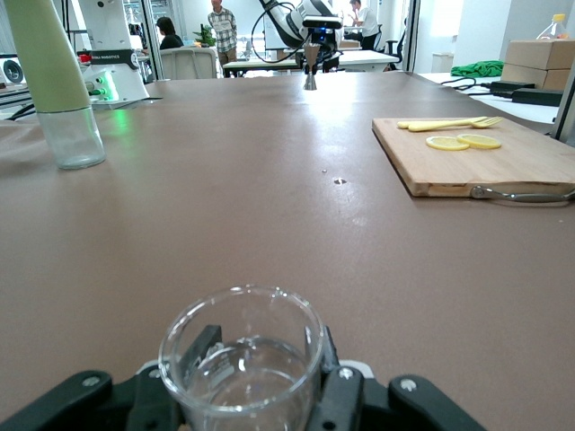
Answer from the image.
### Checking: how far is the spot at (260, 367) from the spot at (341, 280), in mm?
145 millimeters

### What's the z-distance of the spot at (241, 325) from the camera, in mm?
122 millimeters

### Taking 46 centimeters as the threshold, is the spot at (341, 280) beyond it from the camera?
no

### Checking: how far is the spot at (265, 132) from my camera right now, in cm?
67 centimeters

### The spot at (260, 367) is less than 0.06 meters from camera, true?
no

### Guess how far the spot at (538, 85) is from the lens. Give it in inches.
37 inches

